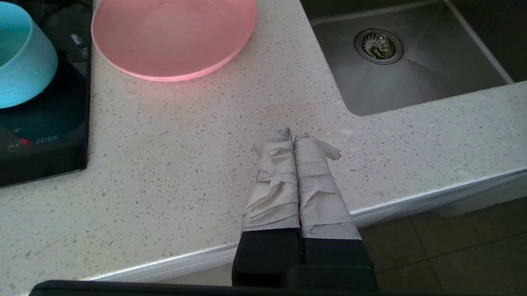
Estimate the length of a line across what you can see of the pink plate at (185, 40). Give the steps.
True size ≈ 17.6 cm
Edge pixels: (93, 40), (247, 40)
Apparent size = 247 - 93 = 154 px
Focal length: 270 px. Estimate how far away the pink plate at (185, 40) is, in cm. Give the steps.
Depth = focal length × true size / apparent size = 270 × 17.6 / 154 = 30.9 cm
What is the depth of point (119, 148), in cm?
28.4
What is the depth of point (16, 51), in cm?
31.4
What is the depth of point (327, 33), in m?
0.613
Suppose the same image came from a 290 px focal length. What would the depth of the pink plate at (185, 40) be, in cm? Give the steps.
Depth = focal length × true size / apparent size = 290 × 17.6 / 154 = 33.1 cm
